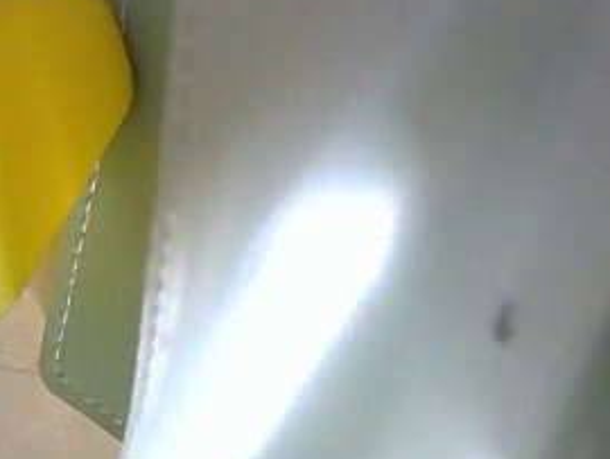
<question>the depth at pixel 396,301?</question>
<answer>10.1 centimetres.</answer>
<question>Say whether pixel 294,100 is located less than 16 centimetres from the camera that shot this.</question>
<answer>yes</answer>
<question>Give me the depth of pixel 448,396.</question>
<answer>That's 9.9 centimetres.</answer>
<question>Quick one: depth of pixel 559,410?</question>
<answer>Roughly 9.3 centimetres from the viewpoint.</answer>
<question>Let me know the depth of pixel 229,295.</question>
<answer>Approximately 11.5 centimetres.</answer>
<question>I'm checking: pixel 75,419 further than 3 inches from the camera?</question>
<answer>yes</answer>
